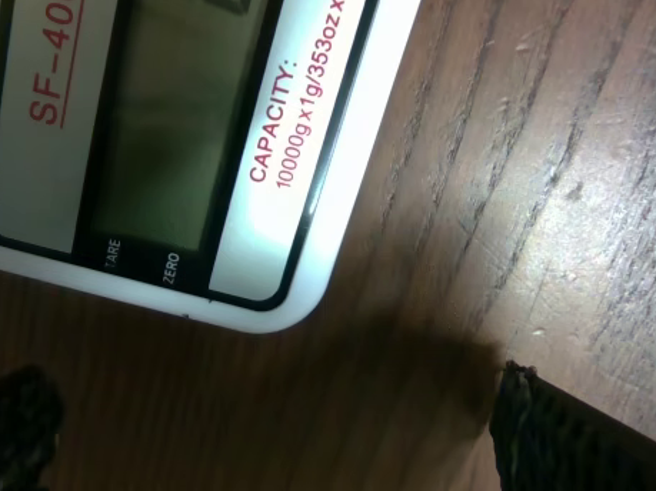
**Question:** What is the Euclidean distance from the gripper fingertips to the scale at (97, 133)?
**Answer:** About 0.061m from the scale at (97, 133).

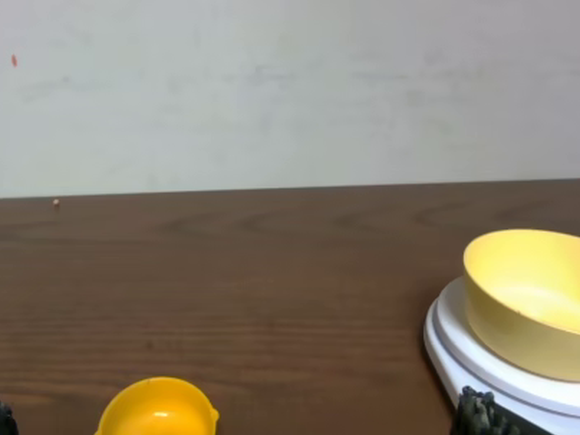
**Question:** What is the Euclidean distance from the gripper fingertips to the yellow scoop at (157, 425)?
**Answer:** About 0.204m from the yellow scoop at (157, 425).

